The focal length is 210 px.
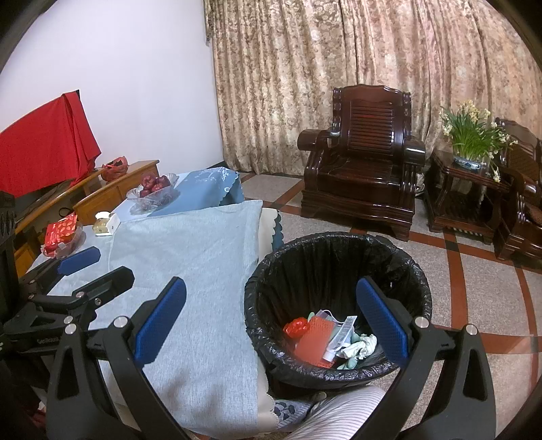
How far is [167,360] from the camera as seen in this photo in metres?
0.260

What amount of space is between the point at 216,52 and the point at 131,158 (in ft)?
5.612

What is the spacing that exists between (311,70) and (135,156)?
190.4 cm

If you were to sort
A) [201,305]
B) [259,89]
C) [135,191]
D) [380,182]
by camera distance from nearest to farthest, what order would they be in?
[201,305]
[135,191]
[380,182]
[259,89]

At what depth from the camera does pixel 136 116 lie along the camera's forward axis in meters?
1.494

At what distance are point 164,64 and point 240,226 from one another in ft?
7.330

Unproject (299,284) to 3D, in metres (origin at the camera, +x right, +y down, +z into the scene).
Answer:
(0.068, 0.150, 0.482)

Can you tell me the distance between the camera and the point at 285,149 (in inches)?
87.92

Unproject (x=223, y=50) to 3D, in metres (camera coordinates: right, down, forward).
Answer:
(-0.603, -2.135, 1.887)

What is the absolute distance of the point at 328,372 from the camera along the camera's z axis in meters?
0.210

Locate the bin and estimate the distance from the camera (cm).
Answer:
(339, 301), 50.5 cm

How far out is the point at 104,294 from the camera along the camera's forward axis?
9.8 cm

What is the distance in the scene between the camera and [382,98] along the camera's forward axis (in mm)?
1325

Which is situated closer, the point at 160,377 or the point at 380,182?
the point at 160,377

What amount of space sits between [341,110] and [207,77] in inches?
67.94

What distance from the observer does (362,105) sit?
1444 millimetres

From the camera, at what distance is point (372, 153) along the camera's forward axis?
150.5cm

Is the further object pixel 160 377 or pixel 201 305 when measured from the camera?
pixel 201 305
